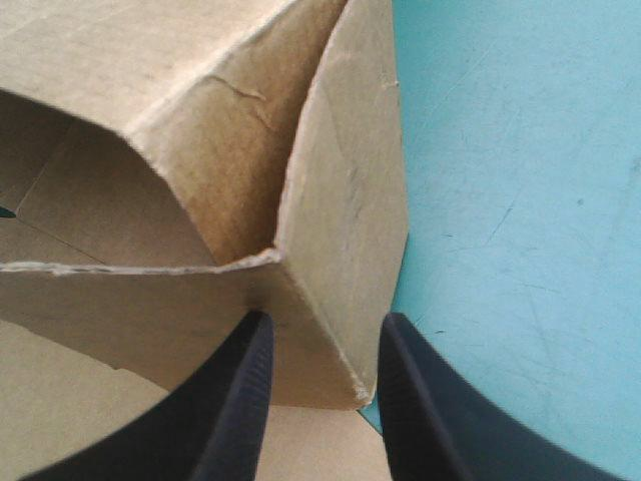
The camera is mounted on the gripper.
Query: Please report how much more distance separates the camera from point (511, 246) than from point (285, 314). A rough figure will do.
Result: 6 inches, approximately.
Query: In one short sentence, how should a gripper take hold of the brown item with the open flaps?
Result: Pinch one flap or wall gently by its edge so that it doesn't get crushed or torn.
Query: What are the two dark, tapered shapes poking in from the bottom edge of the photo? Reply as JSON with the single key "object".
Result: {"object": "gripper fingers"}
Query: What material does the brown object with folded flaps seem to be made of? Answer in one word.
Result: Cardboard
